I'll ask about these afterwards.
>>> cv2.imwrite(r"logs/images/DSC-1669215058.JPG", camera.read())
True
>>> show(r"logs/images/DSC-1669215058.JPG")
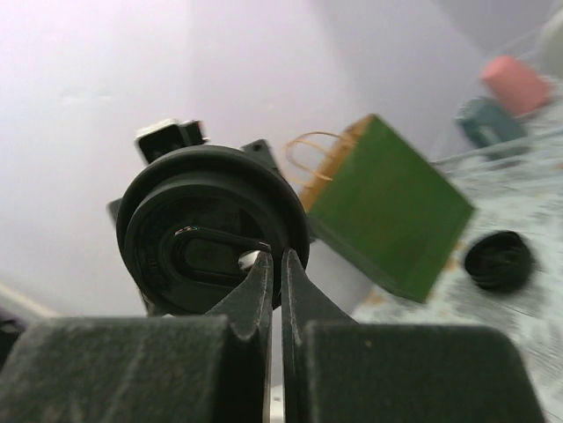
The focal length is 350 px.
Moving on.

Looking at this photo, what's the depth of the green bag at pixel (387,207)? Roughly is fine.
58 centimetres
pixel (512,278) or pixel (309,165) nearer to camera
Pixel (512,278)
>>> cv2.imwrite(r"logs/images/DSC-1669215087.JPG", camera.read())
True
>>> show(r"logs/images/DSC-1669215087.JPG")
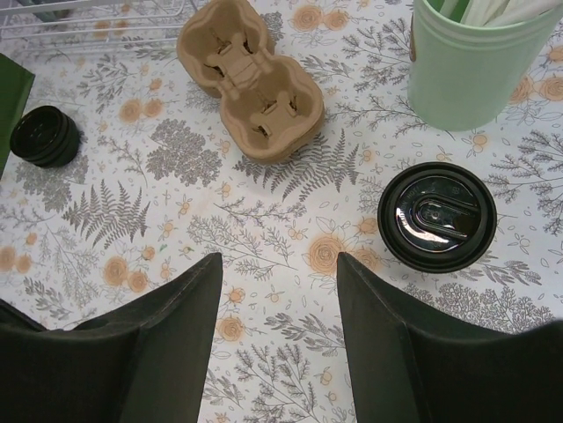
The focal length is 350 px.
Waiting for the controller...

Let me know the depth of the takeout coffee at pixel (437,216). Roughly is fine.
26 centimetres
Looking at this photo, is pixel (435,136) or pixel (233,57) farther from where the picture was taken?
Pixel (233,57)
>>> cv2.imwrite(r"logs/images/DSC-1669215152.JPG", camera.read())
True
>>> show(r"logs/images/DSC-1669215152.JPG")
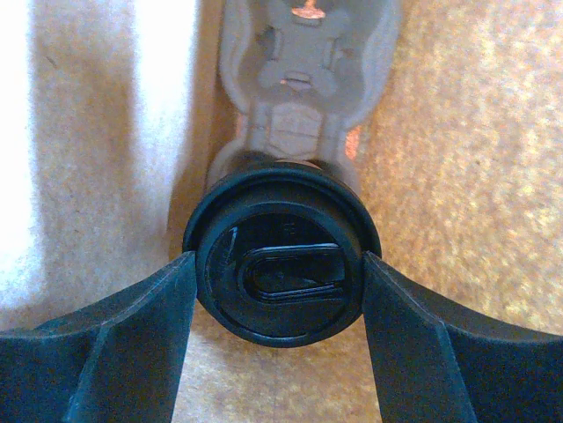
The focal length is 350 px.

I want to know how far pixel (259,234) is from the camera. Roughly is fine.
14 centimetres
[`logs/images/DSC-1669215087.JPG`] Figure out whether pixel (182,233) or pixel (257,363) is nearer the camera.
Pixel (257,363)
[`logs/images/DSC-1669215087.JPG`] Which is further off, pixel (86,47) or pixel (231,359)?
Pixel (86,47)
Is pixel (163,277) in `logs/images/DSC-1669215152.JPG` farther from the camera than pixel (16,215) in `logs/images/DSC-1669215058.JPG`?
No
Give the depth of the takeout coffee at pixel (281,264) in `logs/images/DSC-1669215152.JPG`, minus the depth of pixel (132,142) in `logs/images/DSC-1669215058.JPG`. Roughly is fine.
-53 centimetres
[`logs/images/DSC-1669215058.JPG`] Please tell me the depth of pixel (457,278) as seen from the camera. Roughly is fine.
57 centimetres
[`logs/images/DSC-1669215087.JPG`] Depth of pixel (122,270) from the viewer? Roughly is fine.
46 centimetres
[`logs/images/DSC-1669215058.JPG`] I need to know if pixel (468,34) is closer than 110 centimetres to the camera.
Yes
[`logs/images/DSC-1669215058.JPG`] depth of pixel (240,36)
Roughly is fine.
69 centimetres
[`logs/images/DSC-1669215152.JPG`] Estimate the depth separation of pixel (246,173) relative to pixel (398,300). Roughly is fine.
4 centimetres
